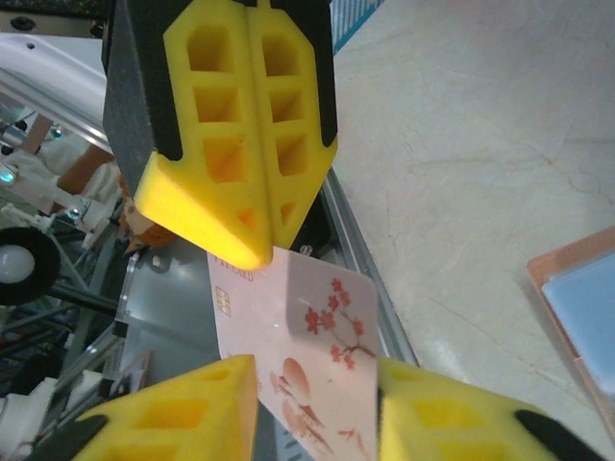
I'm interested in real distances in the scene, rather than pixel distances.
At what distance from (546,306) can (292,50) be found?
206 mm

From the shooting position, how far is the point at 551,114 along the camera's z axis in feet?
0.906

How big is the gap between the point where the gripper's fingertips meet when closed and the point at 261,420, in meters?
0.300

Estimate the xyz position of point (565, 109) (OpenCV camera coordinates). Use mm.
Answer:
(189, -88, 269)

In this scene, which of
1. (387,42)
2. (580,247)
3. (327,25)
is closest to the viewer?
(327,25)

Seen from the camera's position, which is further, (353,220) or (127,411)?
(353,220)

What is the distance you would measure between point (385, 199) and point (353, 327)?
304 mm

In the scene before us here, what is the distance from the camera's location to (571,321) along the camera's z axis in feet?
0.631

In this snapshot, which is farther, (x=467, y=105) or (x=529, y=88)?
(x=467, y=105)

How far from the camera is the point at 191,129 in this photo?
81 millimetres

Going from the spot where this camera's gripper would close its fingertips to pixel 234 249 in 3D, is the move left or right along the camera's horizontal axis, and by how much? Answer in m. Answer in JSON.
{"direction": "left", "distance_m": 0.019}

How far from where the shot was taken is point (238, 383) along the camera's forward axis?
2.93 inches

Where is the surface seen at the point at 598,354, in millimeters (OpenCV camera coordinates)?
(143, 60, 181)

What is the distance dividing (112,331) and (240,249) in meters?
0.717

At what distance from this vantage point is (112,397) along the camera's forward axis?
58.6 cm

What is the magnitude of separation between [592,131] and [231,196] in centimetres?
26.9

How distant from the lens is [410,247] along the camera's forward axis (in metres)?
0.317

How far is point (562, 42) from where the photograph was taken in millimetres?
297

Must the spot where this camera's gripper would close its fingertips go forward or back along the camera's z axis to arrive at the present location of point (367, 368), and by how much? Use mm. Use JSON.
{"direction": "back", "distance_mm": 22}

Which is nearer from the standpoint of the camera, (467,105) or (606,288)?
(606,288)

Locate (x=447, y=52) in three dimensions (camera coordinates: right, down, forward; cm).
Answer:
(15.3, -19.1, 39.7)

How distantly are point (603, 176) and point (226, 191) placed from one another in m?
0.250

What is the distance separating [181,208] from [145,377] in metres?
0.557

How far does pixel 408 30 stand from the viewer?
47.3cm

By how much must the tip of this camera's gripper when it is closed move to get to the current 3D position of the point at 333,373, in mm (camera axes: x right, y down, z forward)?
(5, -5, -12)

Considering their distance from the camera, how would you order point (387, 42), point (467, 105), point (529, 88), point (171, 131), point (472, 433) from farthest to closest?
point (387, 42)
point (467, 105)
point (529, 88)
point (171, 131)
point (472, 433)

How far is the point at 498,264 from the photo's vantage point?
0.255 m
